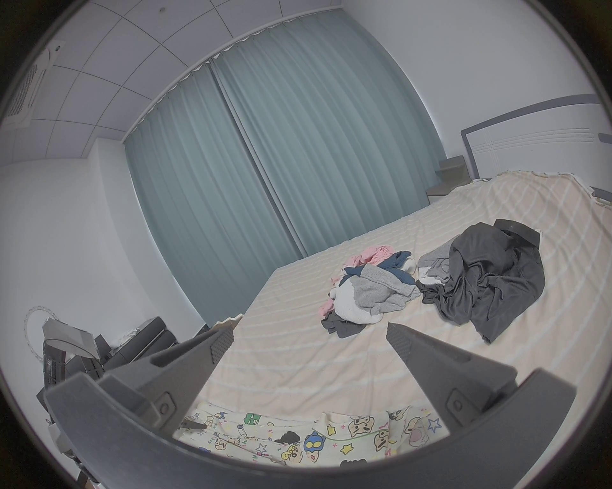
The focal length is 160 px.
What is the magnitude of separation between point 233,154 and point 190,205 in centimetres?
70.2

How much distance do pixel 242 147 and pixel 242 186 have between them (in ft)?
1.214

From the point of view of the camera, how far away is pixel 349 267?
60.3 centimetres

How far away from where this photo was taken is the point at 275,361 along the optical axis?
450mm

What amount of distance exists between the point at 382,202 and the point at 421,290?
113.8cm

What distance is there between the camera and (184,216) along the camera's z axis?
4.997 ft

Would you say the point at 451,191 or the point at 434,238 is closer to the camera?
the point at 434,238

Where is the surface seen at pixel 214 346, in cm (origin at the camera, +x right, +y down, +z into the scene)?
(-4.7, 5.2, 6.9)

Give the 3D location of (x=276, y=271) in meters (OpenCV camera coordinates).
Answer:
(-0.251, 0.232, 1.413)

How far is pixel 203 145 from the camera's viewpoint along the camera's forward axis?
133.5 cm

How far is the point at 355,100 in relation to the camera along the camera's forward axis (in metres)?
1.166

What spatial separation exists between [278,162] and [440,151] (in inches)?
62.99

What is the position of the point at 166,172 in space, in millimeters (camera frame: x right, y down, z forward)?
(-1551, -799, 1402)

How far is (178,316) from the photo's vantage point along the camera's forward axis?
5.103 ft

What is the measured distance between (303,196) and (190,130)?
1.411 meters

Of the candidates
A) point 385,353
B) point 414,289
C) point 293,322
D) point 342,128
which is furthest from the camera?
point 342,128

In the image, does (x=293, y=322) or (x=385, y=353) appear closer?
(x=385, y=353)

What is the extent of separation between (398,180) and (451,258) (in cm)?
124.8

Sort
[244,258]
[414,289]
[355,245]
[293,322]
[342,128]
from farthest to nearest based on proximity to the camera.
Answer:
[244,258] > [342,128] > [355,245] > [293,322] > [414,289]

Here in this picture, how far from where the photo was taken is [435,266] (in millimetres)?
444

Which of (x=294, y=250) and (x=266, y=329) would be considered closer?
(x=266, y=329)

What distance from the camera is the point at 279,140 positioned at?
130.4cm

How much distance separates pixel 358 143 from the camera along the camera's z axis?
127.3 cm
